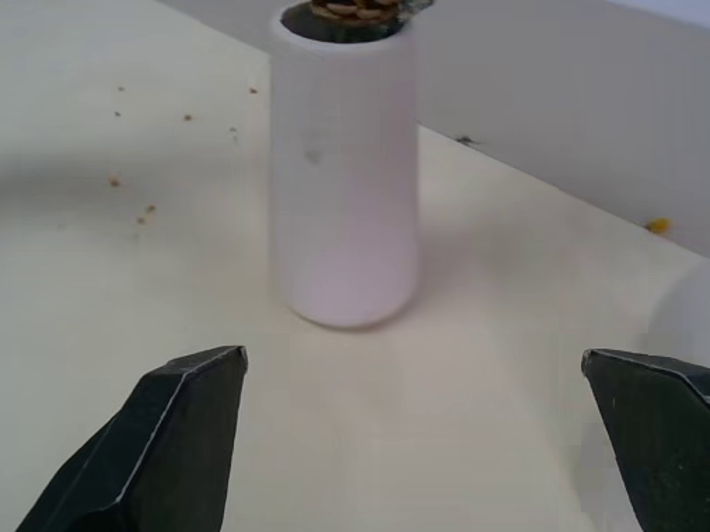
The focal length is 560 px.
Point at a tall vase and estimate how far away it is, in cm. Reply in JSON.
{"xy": [343, 100], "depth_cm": 20.8}
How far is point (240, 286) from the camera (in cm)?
30.7
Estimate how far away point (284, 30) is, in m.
0.20
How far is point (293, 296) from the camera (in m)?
0.28
